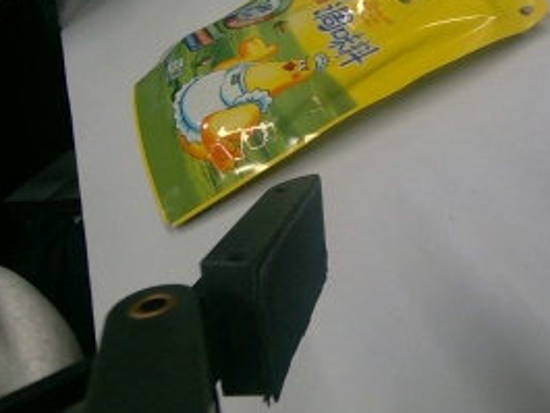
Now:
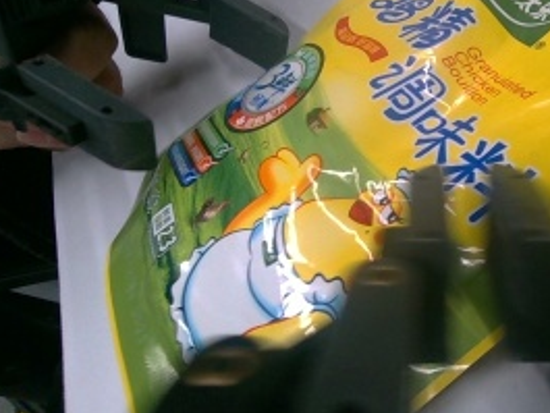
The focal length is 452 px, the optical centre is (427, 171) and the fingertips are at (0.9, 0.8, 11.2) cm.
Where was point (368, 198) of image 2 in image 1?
[295, 61]
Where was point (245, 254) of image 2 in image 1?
[221, 80]
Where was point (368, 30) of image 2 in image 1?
out of view
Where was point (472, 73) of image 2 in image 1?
[369, 13]
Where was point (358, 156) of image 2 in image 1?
[297, 45]
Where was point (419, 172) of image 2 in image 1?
[327, 54]
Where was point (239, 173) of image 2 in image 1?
[227, 46]
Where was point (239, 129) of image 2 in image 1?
[232, 27]
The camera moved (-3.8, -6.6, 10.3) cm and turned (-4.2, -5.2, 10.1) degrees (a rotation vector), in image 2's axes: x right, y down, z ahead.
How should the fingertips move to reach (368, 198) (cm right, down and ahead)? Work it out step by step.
Match in image 1: (295, 61)
Lens distortion: small
With the camera's turn undone = (295, 61) rotated by (4.2, 5.2, -10.1) degrees = (316, 50)
Parallax in y = 50 - 198 = -148 px
Pixels from centre = 50 - 171 = -121 px
Depth = (focal length * move down - pixels from centre * move ahead) / parallax = (452 * (-6.6) - (-121) * 10.3) / (-148) = (-2983.2 - (-1246.3)) / (-148) = -1736.9 / (-148) = 11.7 cm
Right of the camera = (x - centre x) * depth / focal length = (368 - 427) * 11.7 / 452 = -1.5 cm
Down from the camera = (y - centre y) * depth / focal length = (198 - 171) * 11.7 / 452 = 0.7 cm
From the fingertips = (right, down, depth) - fingertips = (-1.5, 0.7, 11.7) - (0.9, 0.8, 11.2) = (-2.4, -0.1, 0.5) cm
Between the fingers? maybe
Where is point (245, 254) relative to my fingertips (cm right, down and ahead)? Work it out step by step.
Match in image 1: (221, 80)
Lens distortion: small
With the camera's turn undone = (221, 80) rotated by (4.2, 5.2, -10.1) degrees = (251, 83)
Parallax in y = 83 - 254 = -171 px
Pixels from centre = 83 - 171 = -88 px
Depth = (focal length * move down - pixels from centre * move ahead) / parallax = (452 * (-6.6) - (-88) * 10.3) / (-171) = (-2983.2 - (-906.4)) / (-171) = -2076.8 / (-171) = 12.1 cm
Right of the camera = (x - centre x) * depth / focal length = (245 - 427) * 12.1 / 452 = -4.9 cm
Down from the camera = (y - centre y) * depth / focal length = (254 - 171) * 12.1 / 452 = 2.2 cm
From the fingertips = (right, down, depth) - fingertips = (-4.9, 2.2, 12.1) - (0.9, 0.8, 11.2) = (-5.8, 1.4, 0.9) cm
Between the fingers? no
